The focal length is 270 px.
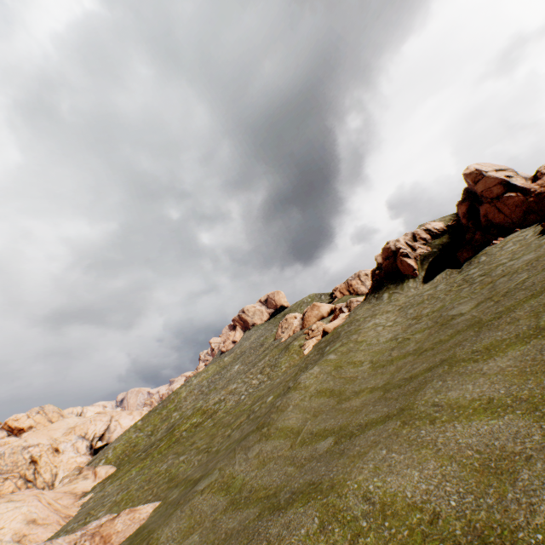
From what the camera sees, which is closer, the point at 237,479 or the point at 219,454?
the point at 237,479

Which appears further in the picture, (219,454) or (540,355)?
(219,454)

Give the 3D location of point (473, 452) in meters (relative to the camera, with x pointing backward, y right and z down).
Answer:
(-4.87, 3.60, 3.22)

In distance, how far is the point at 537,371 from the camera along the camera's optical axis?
6.07 m

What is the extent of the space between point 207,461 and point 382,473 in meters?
17.9

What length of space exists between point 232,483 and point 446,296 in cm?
1794

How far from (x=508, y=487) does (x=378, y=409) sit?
5.84m

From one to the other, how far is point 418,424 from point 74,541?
1857cm

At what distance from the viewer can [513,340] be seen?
7.83m

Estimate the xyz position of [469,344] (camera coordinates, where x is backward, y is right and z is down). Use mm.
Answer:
(-9461, 6844, 2498)

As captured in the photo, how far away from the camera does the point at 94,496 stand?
3497 cm

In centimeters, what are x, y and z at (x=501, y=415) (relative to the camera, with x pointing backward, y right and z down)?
(-535, 451, 282)

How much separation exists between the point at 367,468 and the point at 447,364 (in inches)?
193

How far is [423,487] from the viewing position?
184 inches

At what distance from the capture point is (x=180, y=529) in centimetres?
948

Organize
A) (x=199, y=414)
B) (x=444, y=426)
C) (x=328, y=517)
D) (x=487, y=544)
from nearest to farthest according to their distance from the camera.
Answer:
(x=487, y=544), (x=328, y=517), (x=444, y=426), (x=199, y=414)

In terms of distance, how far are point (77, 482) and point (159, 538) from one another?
184 ft

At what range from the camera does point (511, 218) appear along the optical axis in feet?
77.9

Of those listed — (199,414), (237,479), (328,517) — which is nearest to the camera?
(328,517)

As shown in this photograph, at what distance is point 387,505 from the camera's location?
4676mm

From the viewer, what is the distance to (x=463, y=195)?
29.4m

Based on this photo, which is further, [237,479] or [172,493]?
[172,493]

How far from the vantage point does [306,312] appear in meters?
70.2
